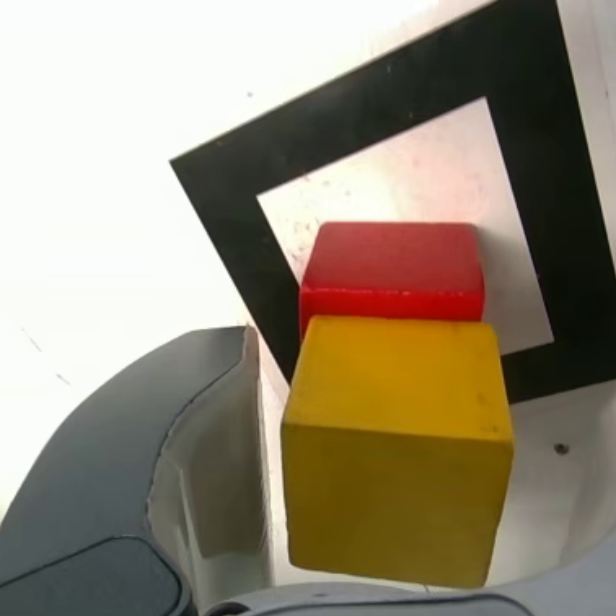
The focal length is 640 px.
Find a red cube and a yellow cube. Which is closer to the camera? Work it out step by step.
Red cube: pixel (395, 269), depth: about 14.7 cm
Yellow cube: pixel (398, 448), depth: about 11.0 cm
Depths: 11.0 < 14.7
Closer to the camera: yellow cube
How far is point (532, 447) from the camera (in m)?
0.202
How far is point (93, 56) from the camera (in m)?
0.161
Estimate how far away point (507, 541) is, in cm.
22.8
